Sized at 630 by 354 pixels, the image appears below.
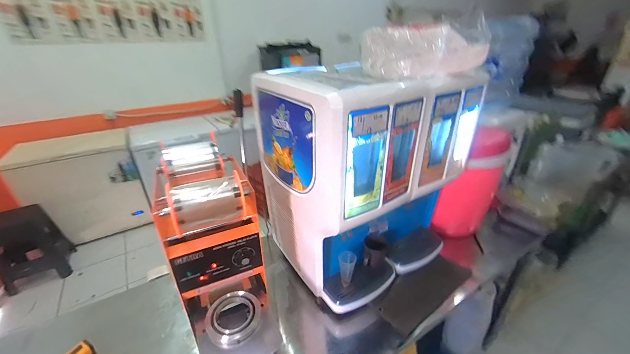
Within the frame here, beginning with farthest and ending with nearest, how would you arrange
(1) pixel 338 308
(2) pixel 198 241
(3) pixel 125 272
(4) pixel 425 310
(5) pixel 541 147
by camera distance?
(3) pixel 125 272 → (5) pixel 541 147 → (4) pixel 425 310 → (1) pixel 338 308 → (2) pixel 198 241

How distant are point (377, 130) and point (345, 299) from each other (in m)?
0.524

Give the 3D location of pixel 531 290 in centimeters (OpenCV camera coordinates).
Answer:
(127.4, 66.9, 156.5)

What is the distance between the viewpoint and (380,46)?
67.3cm

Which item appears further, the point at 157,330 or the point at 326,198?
the point at 157,330

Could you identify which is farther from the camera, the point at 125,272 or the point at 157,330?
the point at 125,272

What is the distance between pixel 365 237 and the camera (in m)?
0.854

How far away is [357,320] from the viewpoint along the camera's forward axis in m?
0.857

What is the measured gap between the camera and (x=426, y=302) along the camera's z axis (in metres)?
1.210

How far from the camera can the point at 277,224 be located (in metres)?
1.014

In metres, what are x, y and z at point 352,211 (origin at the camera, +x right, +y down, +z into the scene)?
(0.091, 0.084, 0.647)

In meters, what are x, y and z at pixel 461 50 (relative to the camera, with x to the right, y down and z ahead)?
(0.359, -0.310, 0.651)

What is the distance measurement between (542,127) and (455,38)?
110.7 cm

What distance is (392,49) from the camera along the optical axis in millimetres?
666

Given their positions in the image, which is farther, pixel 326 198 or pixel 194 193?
pixel 326 198

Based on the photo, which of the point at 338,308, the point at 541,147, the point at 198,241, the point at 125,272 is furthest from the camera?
the point at 125,272

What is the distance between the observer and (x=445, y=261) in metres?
1.117

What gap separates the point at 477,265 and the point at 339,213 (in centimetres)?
80.4

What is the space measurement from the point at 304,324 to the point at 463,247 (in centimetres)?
71.8

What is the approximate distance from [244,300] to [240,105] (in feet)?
1.728

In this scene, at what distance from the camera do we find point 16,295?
187.2cm

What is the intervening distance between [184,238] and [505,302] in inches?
70.00

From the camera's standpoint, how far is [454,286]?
1146 millimetres
